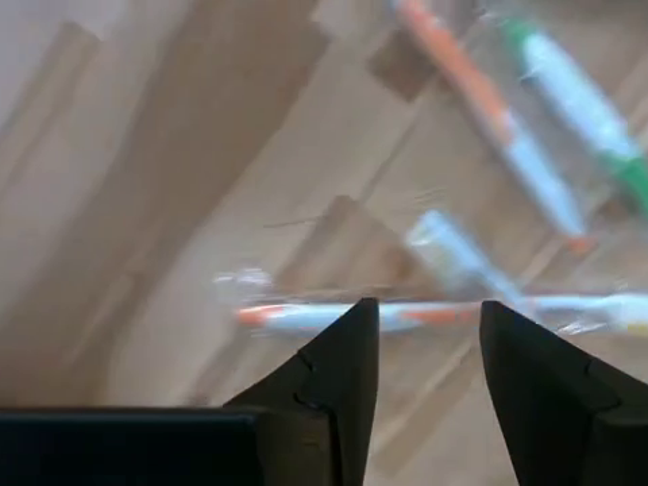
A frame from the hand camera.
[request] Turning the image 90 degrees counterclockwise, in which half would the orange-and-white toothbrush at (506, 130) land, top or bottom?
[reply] top
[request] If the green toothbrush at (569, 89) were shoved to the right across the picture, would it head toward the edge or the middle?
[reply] the edge
